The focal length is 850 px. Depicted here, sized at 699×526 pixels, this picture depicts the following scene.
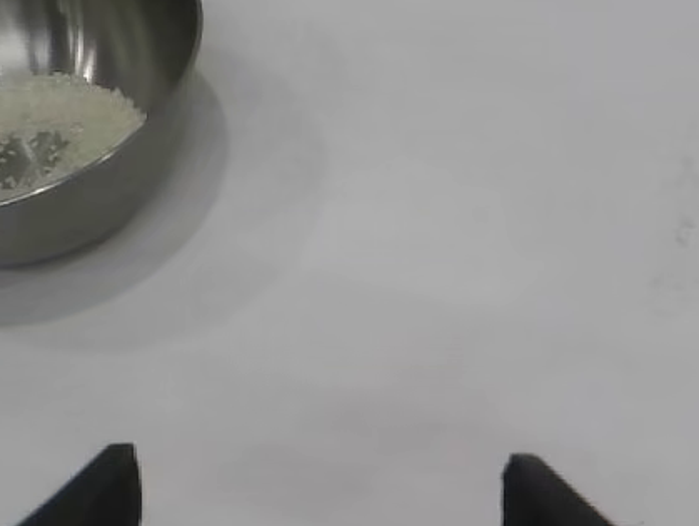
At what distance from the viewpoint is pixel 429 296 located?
0.35 metres

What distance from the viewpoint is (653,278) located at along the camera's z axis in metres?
0.36

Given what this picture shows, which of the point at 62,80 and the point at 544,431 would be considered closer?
the point at 544,431

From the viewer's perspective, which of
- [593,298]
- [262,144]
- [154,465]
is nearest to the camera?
[154,465]

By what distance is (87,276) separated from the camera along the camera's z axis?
0.36 meters

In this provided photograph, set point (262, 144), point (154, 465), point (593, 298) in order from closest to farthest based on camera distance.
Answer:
point (154, 465)
point (593, 298)
point (262, 144)

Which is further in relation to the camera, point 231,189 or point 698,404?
point 231,189

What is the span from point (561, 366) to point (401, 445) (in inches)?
2.81

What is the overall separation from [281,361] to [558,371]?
10.8 cm

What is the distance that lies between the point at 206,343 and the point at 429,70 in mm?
185

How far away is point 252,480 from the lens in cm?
30.7

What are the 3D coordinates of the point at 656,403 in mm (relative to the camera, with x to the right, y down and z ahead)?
(116, 53, 326)

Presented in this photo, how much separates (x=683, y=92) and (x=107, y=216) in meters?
0.28

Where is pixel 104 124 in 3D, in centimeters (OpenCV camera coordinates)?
(-11.7, -6.6, 40.7)

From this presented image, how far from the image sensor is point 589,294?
35.4cm

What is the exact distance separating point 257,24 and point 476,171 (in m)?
0.15

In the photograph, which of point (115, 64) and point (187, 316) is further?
point (115, 64)

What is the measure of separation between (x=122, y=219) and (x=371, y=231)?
10.6 centimetres

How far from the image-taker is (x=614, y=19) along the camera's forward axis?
454mm

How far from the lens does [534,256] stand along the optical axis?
366 millimetres

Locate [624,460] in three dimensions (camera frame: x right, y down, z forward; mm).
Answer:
(100, 72, 312)

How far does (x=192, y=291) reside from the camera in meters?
0.35

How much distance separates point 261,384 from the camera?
330 millimetres
